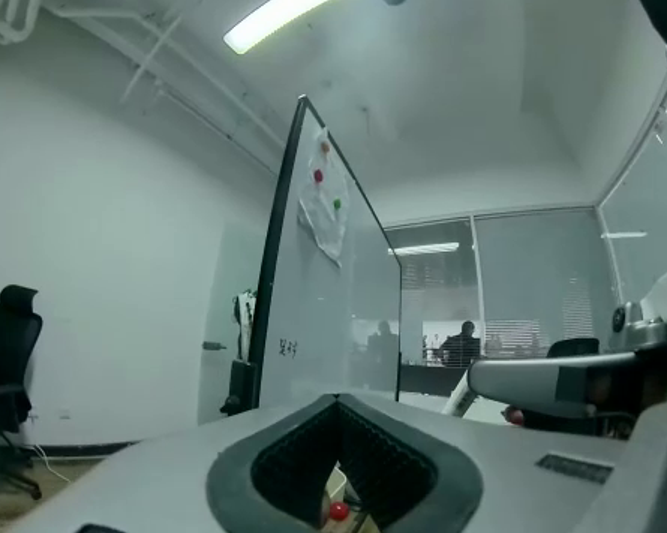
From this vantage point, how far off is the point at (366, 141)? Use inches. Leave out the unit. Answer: 102.6
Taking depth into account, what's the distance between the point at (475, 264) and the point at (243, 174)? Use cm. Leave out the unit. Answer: 266.6
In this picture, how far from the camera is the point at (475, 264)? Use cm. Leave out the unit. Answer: 179.5
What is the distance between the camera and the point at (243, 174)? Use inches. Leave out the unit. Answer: 99.8
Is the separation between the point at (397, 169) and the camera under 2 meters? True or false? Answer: false
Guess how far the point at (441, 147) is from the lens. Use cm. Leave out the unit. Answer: 224.1
